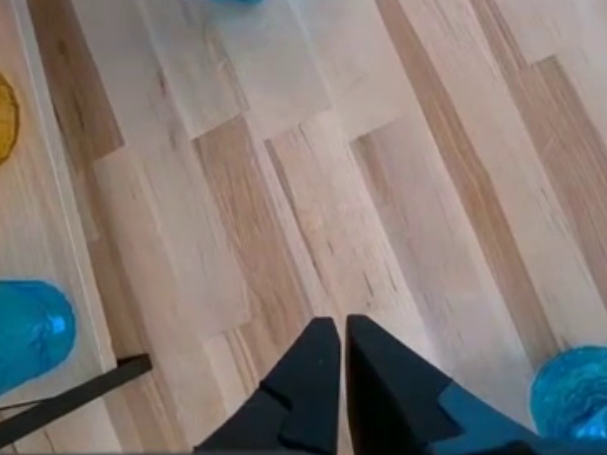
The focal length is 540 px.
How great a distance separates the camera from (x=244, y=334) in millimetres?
336

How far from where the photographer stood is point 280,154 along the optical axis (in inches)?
12.85

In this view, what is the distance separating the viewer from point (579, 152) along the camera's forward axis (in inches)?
11.02

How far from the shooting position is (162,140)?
0.35m

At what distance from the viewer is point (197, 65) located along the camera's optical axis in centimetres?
34.1

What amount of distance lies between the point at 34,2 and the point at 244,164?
196 mm

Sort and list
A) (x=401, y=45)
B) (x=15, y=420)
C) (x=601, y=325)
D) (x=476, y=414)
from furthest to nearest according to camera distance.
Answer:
(x=401, y=45), (x=601, y=325), (x=15, y=420), (x=476, y=414)

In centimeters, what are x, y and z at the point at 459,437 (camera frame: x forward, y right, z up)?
(6.0, 1.7, -2.3)

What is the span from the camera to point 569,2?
280mm

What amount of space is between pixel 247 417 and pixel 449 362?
0.26 m

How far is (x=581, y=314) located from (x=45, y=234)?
30.4cm

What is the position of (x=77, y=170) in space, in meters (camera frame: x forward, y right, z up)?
(0.368, -0.155, 0.039)

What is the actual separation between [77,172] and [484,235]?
0.27m

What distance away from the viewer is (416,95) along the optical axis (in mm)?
303

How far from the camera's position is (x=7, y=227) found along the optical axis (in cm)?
32.9

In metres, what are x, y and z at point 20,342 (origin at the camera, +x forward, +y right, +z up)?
(0.271, -0.145, -0.059)

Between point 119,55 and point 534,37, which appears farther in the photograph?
point 119,55

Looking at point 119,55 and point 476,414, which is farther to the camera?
point 119,55

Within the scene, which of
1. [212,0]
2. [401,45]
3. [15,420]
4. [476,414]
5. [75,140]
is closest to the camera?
[476,414]

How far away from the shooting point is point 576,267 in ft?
0.92

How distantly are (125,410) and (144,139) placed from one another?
0.603 feet

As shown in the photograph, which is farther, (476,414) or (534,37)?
(534,37)
